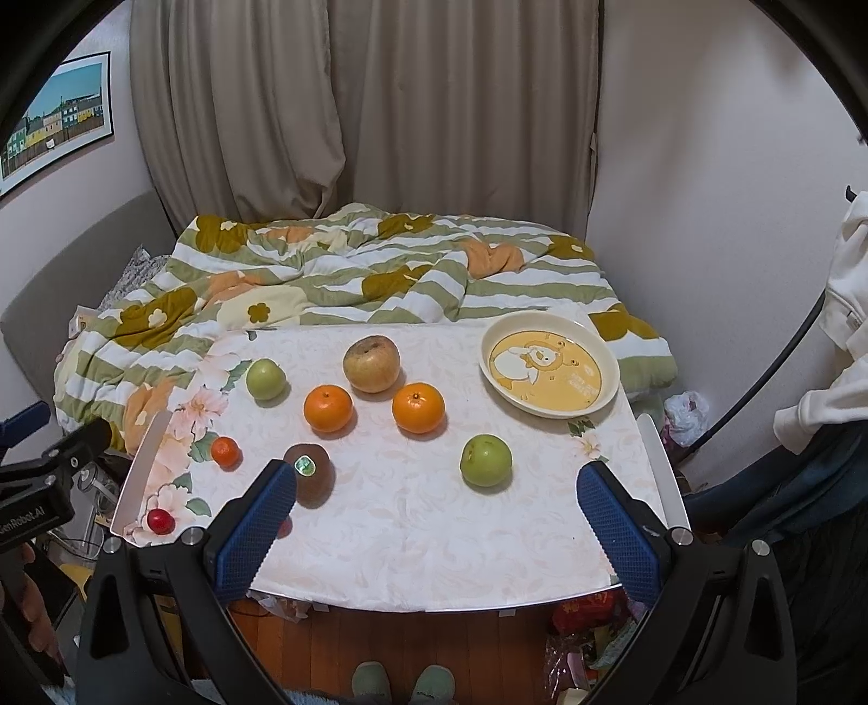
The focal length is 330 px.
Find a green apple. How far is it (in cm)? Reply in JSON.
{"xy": [485, 460], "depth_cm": 31.0}
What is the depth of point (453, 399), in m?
0.42
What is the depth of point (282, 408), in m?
0.40
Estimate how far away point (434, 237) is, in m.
1.16
